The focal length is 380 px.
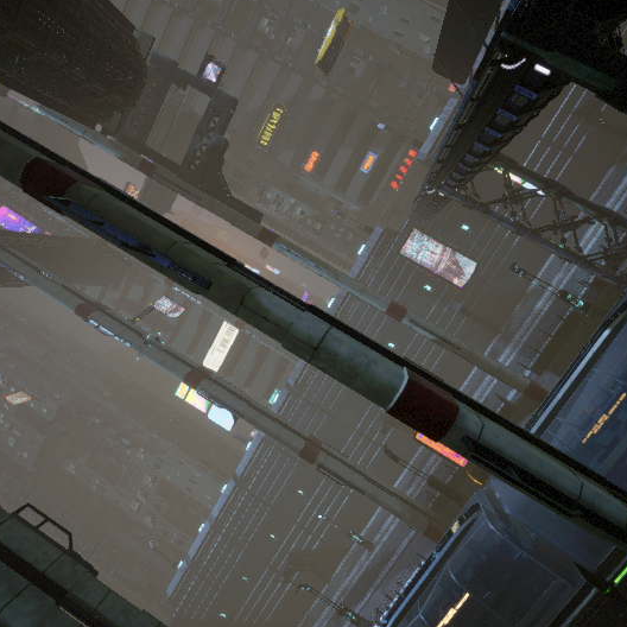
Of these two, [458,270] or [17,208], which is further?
[17,208]

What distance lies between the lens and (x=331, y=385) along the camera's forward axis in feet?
121

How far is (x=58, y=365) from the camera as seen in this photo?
61.8 metres

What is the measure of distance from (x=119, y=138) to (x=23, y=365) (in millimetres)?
51173

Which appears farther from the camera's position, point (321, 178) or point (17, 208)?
point (17, 208)

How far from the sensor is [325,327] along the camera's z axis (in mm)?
7711

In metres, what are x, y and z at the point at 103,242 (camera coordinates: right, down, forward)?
(-23.24, -7.82, 42.12)

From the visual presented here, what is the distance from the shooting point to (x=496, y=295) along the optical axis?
33.4 metres

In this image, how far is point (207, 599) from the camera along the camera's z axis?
41820mm

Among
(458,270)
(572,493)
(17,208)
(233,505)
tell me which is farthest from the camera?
(17,208)

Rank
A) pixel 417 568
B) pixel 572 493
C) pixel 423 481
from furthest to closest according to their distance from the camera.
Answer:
pixel 423 481, pixel 417 568, pixel 572 493

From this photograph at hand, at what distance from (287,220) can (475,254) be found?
2289 cm

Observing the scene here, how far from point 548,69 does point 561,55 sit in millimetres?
608

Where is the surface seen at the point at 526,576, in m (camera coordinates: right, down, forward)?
(7.55, 9.32, 13.45)

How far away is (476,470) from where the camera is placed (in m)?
22.5

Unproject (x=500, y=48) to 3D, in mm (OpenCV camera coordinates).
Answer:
(4012, -5687, 8181)

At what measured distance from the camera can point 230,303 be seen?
7617 millimetres

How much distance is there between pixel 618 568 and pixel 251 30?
181 ft

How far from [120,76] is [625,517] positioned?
25039 mm

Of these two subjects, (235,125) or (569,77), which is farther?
(235,125)

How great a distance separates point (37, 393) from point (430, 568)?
62.5 metres

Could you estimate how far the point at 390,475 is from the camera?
36.9m

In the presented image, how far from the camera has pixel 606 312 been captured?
20.8m
